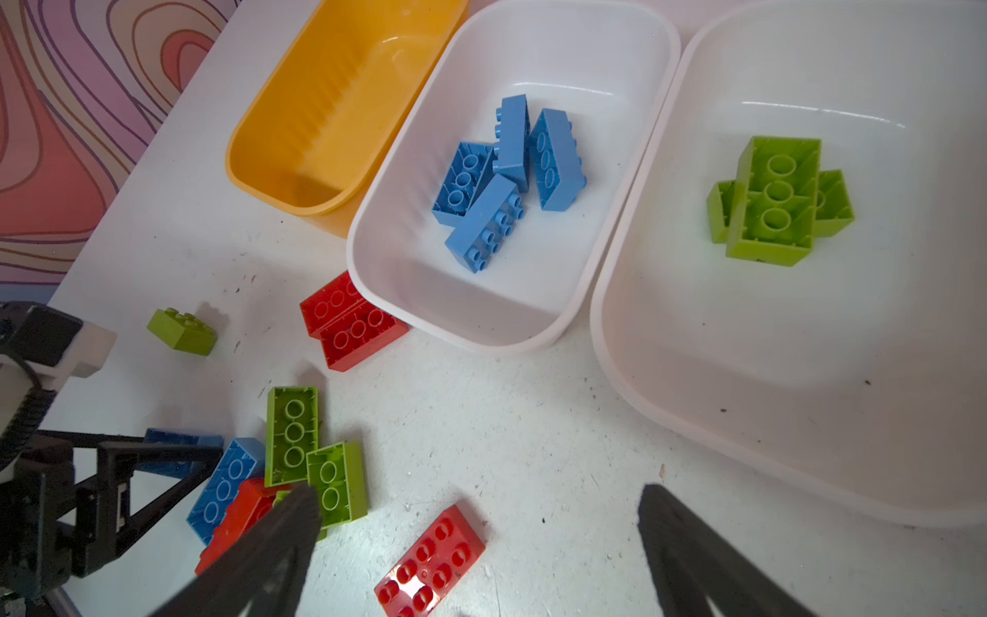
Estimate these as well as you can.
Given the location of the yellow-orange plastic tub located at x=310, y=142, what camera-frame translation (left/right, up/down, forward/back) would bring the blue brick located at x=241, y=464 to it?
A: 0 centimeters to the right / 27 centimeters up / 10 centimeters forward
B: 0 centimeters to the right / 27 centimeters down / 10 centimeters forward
A

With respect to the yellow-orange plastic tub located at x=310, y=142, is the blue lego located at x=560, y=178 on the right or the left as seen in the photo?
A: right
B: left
A

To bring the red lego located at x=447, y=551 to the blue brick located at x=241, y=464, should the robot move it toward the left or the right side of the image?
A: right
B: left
B

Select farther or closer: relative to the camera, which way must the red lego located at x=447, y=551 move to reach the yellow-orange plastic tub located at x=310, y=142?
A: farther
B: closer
A

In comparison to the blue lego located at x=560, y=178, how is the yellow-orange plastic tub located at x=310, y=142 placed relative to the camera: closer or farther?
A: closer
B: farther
B

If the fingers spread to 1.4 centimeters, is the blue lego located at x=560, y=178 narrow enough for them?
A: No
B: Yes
A

